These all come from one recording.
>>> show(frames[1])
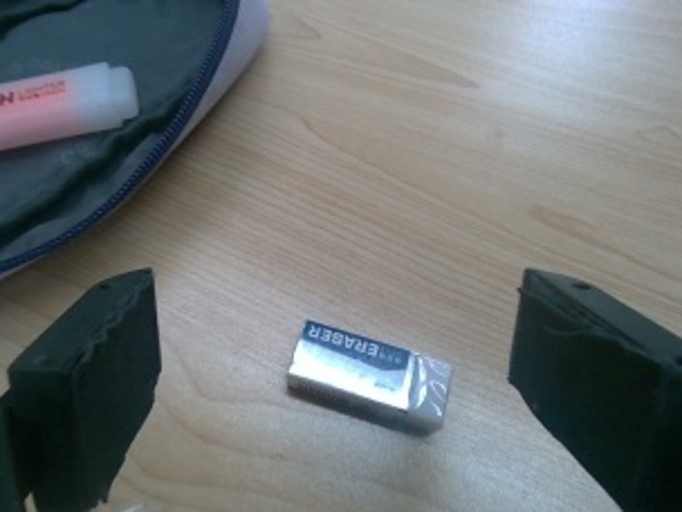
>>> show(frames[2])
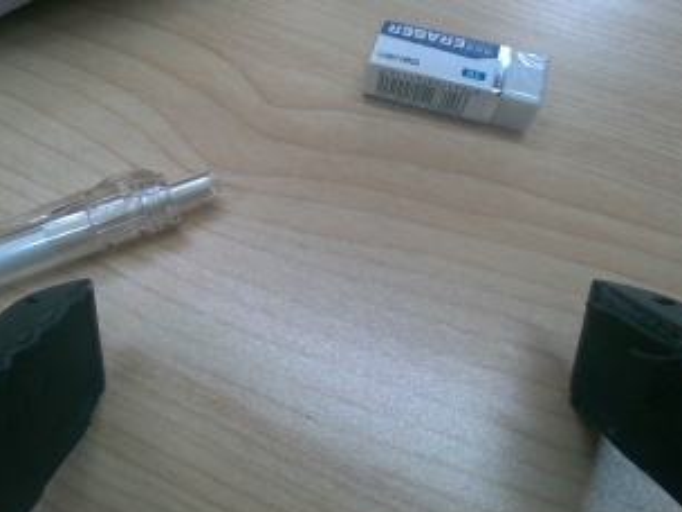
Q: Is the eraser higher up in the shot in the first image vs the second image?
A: no
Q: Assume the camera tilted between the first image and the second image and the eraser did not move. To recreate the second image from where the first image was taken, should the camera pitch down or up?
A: down
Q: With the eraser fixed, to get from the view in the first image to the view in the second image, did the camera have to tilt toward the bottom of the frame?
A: yes
